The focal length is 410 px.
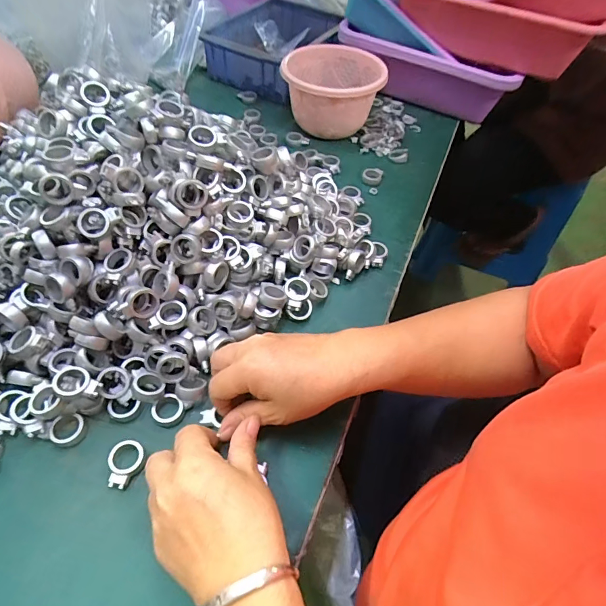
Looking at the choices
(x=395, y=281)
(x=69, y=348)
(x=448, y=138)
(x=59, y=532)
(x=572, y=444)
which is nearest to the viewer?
(x=572, y=444)

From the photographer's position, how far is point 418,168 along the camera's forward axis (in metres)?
0.58

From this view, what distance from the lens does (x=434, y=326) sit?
1.084 ft

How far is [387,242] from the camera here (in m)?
0.49

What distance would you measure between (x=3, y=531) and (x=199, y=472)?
0.548ft

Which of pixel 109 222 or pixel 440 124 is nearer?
pixel 109 222

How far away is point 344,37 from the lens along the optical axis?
0.63 m

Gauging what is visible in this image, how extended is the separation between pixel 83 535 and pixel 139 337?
148 millimetres

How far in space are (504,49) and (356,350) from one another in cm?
48.3

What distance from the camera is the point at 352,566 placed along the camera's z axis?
19.23 inches

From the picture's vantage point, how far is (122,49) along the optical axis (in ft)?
2.11

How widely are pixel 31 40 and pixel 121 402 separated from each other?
65.2 centimetres

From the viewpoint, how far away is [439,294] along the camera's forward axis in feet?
4.49

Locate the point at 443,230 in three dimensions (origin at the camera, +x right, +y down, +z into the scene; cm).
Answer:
(37.0, -19.1, 107.0)

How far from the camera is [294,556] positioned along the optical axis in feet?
0.95

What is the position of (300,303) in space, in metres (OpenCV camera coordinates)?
(-0.002, 0.000, 0.396)

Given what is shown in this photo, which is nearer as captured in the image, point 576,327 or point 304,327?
point 576,327

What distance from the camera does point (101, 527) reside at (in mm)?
291

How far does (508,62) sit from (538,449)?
0.54 metres

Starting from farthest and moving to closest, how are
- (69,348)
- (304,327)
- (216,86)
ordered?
(216,86) > (304,327) > (69,348)

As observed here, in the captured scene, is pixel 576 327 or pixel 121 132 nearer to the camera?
pixel 576 327

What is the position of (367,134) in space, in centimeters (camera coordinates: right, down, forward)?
(9.6, -25.2, 60.7)

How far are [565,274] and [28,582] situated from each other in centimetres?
43.2
